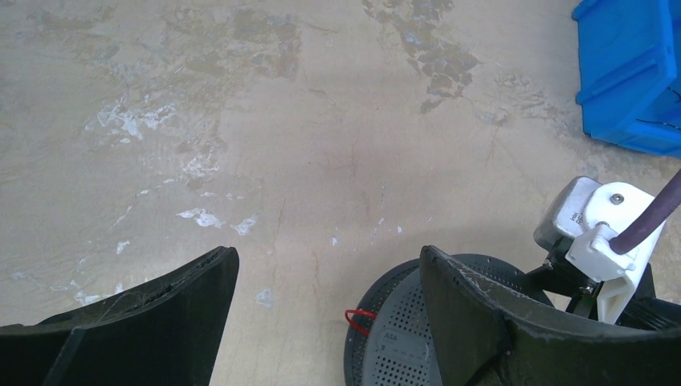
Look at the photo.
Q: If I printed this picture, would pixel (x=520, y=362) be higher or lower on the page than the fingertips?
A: Lower.
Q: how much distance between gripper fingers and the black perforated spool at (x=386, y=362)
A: 16.6cm.
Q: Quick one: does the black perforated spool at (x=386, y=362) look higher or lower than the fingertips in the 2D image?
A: Lower.
